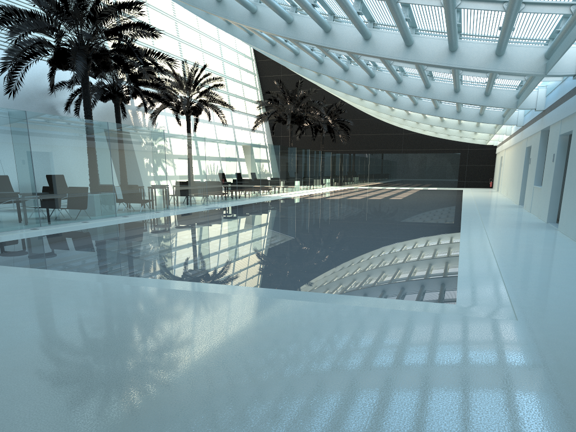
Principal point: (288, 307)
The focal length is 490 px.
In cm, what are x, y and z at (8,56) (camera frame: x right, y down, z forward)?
(-745, -669, 1308)

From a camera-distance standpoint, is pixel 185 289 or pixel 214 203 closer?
pixel 185 289

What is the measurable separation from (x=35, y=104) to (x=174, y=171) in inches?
289

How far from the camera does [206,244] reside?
31.2 feet

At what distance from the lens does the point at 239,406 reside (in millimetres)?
2932

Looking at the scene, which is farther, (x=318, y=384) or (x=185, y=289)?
(x=185, y=289)

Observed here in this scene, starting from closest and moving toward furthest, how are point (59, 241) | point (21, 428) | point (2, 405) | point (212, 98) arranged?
point (21, 428) → point (2, 405) → point (59, 241) → point (212, 98)

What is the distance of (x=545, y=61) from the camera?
10108 millimetres

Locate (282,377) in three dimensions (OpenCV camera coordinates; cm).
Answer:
(-4, 48, 335)

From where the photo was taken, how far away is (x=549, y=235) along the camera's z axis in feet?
35.0

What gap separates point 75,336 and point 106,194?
36.0 feet

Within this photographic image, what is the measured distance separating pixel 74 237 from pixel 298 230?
502 centimetres

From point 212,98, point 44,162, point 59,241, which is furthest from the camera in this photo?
point 212,98

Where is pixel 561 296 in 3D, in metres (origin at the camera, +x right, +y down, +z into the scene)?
(3.09, -0.13, 5.55)

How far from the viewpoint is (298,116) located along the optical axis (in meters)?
31.0

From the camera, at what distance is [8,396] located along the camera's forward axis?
3.06m

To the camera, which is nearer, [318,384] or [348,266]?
[318,384]

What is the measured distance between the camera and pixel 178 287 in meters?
6.02

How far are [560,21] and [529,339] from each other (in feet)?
25.6

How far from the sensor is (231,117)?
1435 inches

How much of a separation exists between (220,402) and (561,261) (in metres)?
6.77

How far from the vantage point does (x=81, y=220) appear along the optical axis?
13215 mm

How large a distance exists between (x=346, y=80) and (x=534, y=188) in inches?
290
